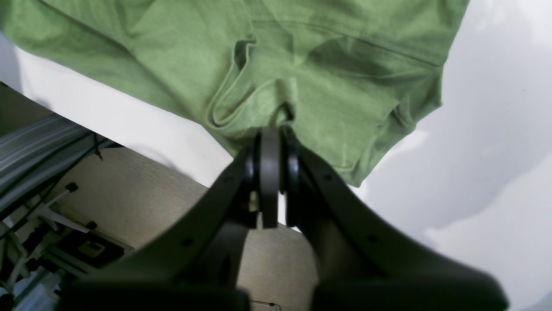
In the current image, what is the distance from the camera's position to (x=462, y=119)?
17.4cm

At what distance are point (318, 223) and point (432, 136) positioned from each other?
0.156m

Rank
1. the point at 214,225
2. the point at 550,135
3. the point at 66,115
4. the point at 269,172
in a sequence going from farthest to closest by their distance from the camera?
the point at 66,115 → the point at 550,135 → the point at 269,172 → the point at 214,225

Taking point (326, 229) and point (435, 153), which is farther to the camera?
point (435, 153)

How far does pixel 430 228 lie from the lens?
0.227m

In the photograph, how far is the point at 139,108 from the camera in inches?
9.32

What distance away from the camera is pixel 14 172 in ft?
1.157

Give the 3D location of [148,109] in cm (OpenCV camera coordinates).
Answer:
(-12.8, -4.6, 23.5)

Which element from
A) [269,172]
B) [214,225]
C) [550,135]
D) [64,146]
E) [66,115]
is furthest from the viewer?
[64,146]

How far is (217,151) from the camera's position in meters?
0.242

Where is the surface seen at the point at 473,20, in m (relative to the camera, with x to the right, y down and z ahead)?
(0.122, -0.084, 0.145)

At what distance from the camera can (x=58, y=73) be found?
24.0 cm

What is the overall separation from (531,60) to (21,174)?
1.975 feet

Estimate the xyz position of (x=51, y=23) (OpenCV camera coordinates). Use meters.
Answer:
(-0.176, -0.103, 0.181)

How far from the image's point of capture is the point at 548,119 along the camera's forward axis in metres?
0.159

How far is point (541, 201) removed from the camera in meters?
0.190

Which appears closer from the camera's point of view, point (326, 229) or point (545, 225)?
point (326, 229)

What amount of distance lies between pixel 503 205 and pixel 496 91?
0.105 m

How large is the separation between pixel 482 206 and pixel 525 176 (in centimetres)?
3.9

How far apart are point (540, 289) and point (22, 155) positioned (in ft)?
2.257

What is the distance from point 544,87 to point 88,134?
580mm

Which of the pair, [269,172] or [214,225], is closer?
[214,225]

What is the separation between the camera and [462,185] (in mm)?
200
